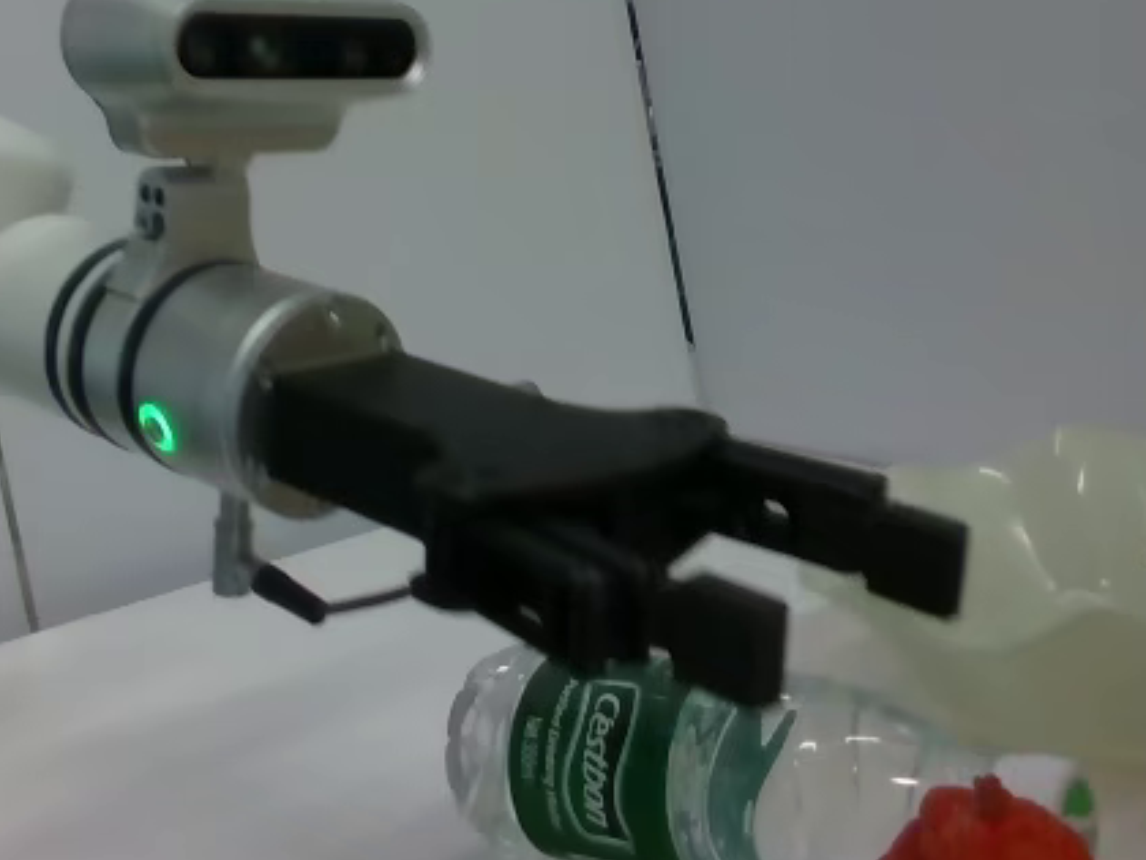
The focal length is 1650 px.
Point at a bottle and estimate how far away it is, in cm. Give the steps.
Position in the image: (628, 768)
Edge pixels: (448, 756), (1081, 778)
Size in the image = sqrt((1081 - 448)^2 + (778 - 756)^2) = 633 px
Real size ≈ 17.7 cm
Distance from the camera = focal length * real size / size in the image = 1650 * 17.7 / 633 = 46.1 cm
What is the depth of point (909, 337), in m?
0.81
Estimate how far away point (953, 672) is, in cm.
51.2
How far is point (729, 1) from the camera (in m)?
0.89
